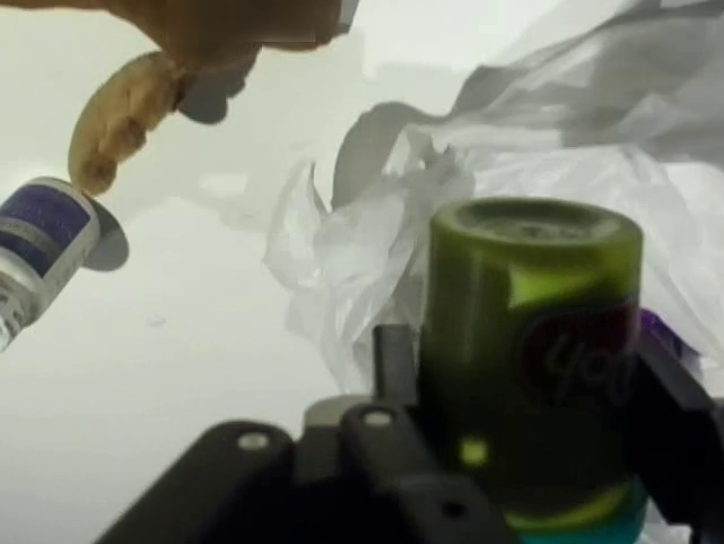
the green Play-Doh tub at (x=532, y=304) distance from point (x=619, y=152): 8 inches.
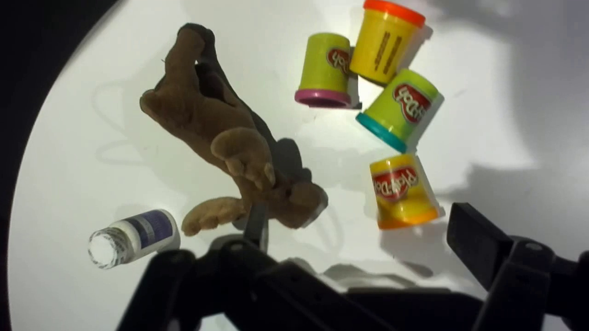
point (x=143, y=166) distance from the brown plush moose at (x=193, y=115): 7 inches.
